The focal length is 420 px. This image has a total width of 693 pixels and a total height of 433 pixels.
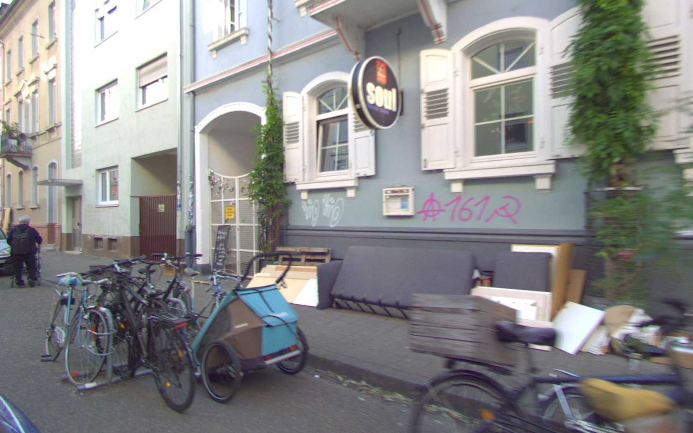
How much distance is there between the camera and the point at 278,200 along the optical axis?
7970mm

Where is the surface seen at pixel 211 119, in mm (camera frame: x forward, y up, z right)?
(9782, 2215, -3184)

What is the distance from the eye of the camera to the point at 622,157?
4212 mm

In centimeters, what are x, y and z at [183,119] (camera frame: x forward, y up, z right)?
(1069, 245, -421)

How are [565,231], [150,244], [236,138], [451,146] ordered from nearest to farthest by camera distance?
[565,231]
[451,146]
[236,138]
[150,244]

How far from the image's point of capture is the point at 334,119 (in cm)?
776

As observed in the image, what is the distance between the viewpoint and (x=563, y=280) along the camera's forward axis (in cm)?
486

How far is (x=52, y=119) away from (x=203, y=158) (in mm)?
12553

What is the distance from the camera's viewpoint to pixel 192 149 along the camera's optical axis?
33.7 feet

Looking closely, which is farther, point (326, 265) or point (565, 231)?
point (326, 265)

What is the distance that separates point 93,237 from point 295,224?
10479 mm

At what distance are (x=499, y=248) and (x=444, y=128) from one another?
5.87 feet

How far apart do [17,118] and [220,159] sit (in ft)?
58.5

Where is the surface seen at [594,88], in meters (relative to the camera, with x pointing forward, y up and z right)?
(4.29, 1.29, 2.55)

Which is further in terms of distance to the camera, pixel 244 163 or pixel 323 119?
pixel 244 163

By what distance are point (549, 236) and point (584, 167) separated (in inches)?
34.8

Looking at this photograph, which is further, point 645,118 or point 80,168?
point 80,168

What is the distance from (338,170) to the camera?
7.58m

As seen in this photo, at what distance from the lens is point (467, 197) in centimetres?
578

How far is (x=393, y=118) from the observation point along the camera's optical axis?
6196 millimetres

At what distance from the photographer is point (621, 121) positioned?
418 centimetres

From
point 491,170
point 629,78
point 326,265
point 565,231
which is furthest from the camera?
point 326,265

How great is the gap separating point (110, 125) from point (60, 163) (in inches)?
202
